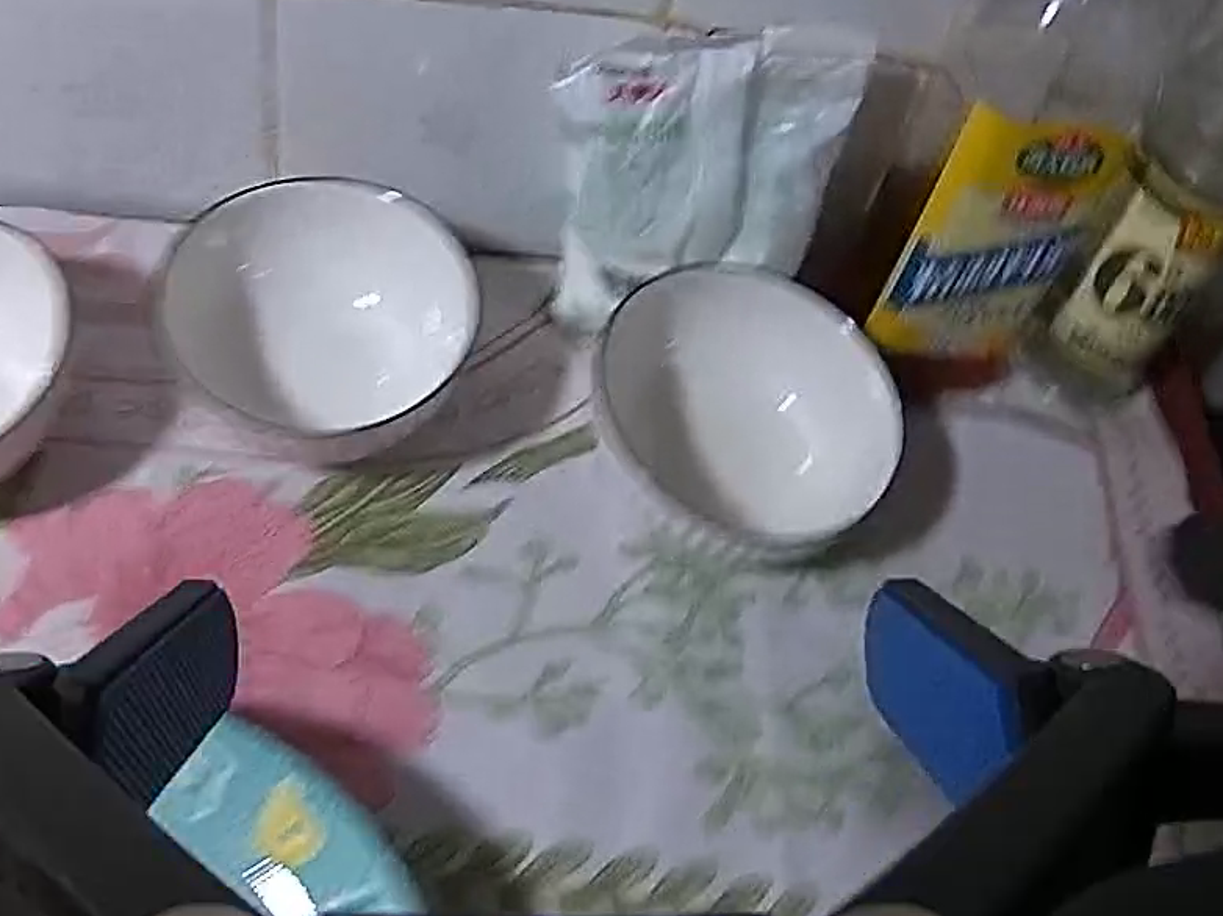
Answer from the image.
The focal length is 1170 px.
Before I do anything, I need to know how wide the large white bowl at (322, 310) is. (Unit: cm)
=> I'd say 11.8 centimeters.
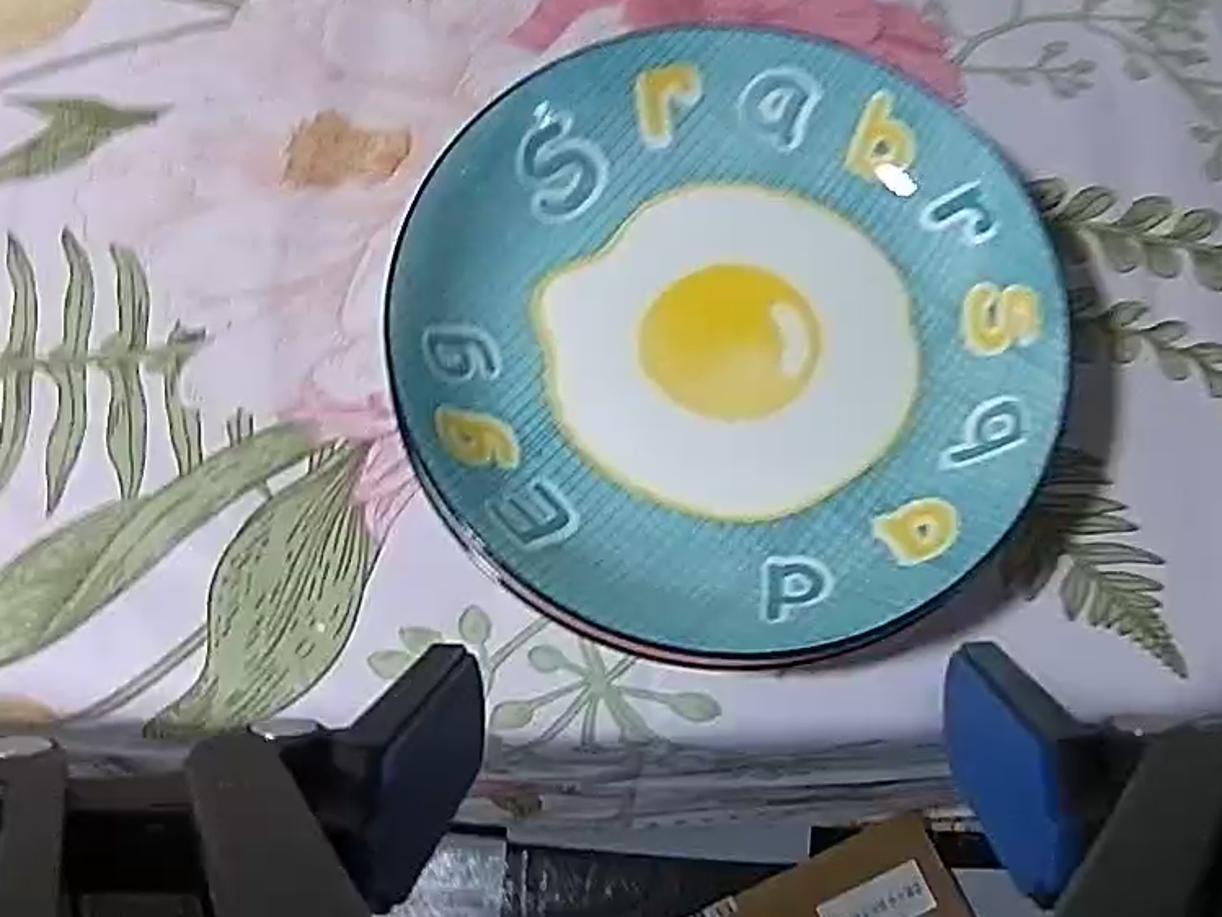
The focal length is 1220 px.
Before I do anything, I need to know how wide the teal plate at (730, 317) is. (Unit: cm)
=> I'd say 19.7 centimeters.
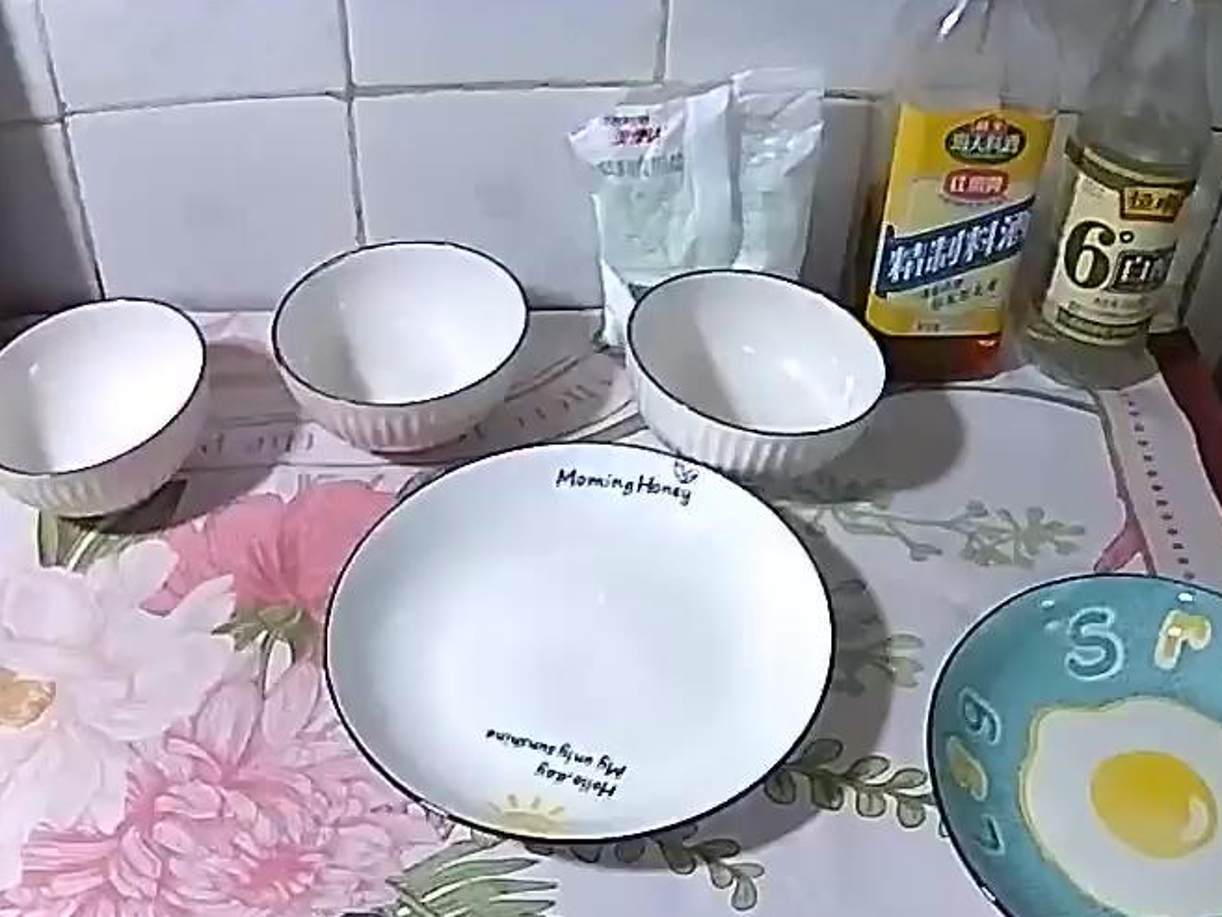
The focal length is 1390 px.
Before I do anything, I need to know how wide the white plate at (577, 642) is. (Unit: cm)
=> I'd say 20.2 centimeters.
